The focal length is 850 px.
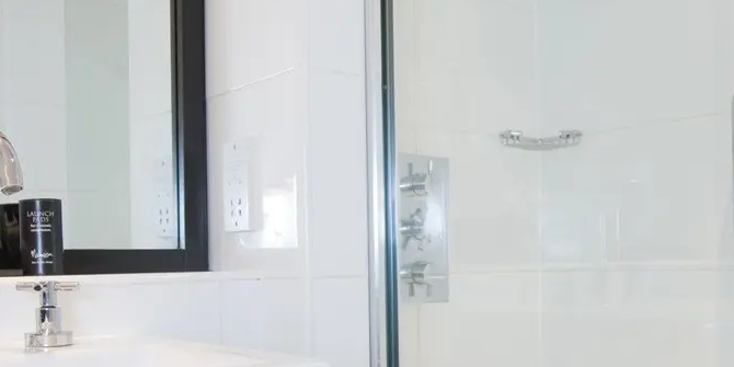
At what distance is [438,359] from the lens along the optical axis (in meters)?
1.49

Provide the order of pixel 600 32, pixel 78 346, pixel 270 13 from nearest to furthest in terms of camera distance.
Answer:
pixel 78 346, pixel 270 13, pixel 600 32

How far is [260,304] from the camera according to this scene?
136 cm

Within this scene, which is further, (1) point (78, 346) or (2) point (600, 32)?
(2) point (600, 32)

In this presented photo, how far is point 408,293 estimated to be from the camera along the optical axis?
4.76ft

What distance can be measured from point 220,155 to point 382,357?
1.45 ft

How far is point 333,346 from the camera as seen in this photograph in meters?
1.33

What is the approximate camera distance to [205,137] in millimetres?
1526

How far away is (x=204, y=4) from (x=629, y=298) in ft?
3.12

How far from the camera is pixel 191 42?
152 centimetres

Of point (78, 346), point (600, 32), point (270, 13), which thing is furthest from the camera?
point (600, 32)

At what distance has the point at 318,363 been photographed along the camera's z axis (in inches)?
34.4

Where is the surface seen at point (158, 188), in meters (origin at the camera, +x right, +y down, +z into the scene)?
(-0.35, 0.01, 1.49)

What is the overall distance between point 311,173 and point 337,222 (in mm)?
91

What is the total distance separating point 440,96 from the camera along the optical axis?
62.6 inches

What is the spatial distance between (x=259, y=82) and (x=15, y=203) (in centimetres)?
40

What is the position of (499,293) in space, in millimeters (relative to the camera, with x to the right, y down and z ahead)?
(263, 217, 1647)

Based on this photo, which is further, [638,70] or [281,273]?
[638,70]

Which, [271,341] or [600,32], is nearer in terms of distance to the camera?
[271,341]

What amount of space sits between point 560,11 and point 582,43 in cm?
9

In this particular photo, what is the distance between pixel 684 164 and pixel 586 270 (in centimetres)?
29

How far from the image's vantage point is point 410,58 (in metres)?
1.51

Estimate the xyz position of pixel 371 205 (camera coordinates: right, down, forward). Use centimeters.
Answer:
(1, 4, 139)
